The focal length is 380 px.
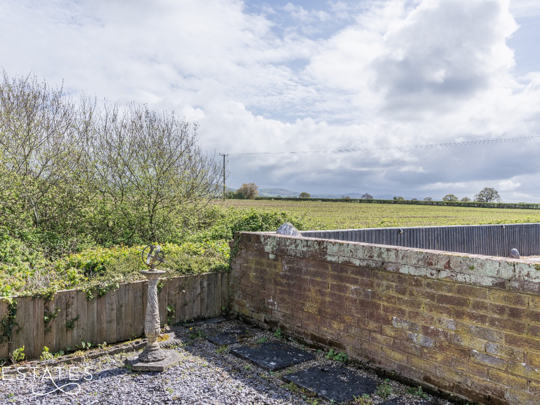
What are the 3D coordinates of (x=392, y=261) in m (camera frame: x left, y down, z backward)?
(-1.46, 0.70, -4.58)

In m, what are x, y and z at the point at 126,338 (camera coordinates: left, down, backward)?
(2.23, 2.12, -5.84)

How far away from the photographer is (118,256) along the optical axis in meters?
7.09

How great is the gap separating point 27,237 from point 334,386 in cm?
935

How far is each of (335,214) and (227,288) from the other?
28553 millimetres

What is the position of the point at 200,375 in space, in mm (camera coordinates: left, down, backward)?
(866, 2155, -4718)

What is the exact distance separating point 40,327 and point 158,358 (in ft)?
5.60

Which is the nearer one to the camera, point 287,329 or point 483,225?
point 287,329

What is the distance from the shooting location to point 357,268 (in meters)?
4.99

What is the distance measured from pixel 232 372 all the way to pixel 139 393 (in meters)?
1.15

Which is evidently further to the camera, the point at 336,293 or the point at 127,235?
the point at 127,235

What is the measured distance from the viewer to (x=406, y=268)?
14.6ft

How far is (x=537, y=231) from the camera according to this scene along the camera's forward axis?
16.7 meters

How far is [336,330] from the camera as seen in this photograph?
5.25m

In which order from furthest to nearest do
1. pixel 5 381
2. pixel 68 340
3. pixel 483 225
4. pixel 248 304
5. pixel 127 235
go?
1. pixel 483 225
2. pixel 127 235
3. pixel 248 304
4. pixel 68 340
5. pixel 5 381

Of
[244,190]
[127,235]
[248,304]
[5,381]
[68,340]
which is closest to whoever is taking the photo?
[5,381]

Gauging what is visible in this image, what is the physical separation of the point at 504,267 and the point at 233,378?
127 inches

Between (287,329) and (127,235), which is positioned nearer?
(287,329)

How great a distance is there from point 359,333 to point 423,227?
826cm

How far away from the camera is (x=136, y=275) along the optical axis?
20.1 ft

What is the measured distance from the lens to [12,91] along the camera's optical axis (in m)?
11.3

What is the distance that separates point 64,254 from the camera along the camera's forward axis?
1035 centimetres

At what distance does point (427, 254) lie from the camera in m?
4.27
